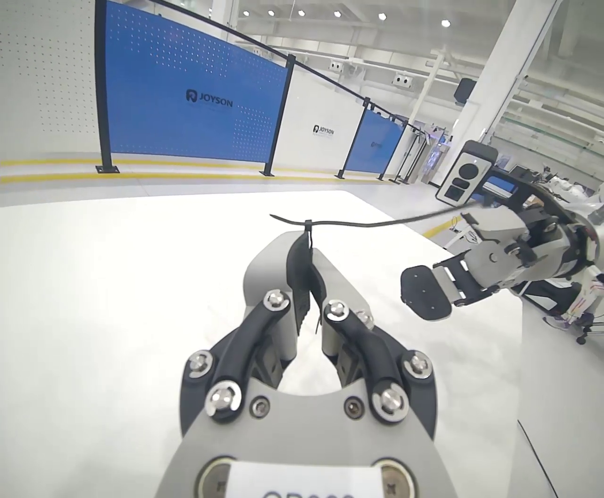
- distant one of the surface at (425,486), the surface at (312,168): The surface at (312,168).
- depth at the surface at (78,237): 27.9 centimetres.
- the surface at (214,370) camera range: 6.5 centimetres.
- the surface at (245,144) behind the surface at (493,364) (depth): 211.6 centimetres.
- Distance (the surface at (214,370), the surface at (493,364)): 39.2 centimetres.
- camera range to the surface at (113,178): 163.9 centimetres.
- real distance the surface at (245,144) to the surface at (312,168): 116.2 centimetres.
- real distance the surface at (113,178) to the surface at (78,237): 186.0 centimetres.
